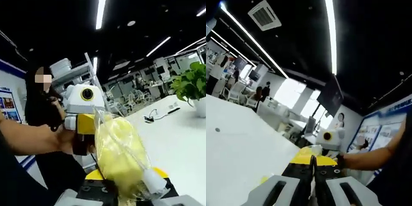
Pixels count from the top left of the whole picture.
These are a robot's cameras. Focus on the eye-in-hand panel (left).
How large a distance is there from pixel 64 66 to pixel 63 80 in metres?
0.28

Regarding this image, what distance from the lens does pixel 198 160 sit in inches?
13.16

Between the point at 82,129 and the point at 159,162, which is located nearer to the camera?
the point at 82,129

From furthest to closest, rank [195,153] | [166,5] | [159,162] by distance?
1. [166,5]
2. [159,162]
3. [195,153]

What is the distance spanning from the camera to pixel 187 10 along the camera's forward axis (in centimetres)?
270.1

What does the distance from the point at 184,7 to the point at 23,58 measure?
15.256 feet

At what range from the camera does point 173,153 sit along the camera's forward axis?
0.46 meters

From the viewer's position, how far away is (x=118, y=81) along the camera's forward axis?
5.72 m

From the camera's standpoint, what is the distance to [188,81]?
0.57m

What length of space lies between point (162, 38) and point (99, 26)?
10.185ft

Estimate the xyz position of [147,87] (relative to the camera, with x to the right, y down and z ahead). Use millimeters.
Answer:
(1923, -691, 5434)

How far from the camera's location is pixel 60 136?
285 millimetres

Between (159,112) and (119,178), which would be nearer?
(119,178)

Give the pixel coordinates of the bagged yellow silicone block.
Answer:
[117,154]

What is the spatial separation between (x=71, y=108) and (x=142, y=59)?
20.194 ft

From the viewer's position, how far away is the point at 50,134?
30.5 centimetres

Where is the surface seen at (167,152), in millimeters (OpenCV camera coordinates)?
(278, 220, 503)

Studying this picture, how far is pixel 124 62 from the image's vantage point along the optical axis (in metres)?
5.65
